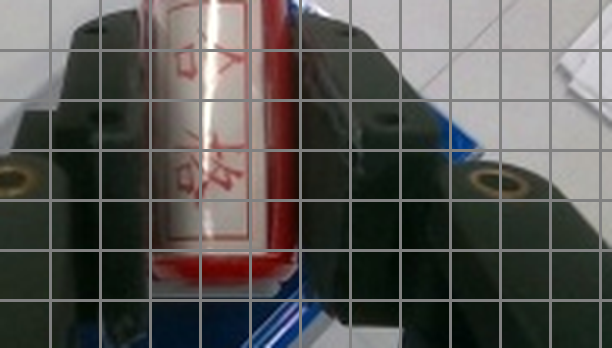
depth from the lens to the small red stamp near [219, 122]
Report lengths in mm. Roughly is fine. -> 101
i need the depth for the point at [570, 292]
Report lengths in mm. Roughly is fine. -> 69
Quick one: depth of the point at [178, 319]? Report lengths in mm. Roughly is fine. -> 176
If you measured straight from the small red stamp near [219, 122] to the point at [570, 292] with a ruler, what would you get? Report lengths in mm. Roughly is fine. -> 51
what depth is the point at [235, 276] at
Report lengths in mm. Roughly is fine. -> 101
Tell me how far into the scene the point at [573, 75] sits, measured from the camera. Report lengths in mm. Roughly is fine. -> 229
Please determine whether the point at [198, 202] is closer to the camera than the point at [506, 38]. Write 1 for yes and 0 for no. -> 1
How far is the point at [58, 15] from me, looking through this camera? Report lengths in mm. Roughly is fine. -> 212
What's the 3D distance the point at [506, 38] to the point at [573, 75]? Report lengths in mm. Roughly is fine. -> 21
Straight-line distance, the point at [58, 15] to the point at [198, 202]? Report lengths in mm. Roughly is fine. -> 138
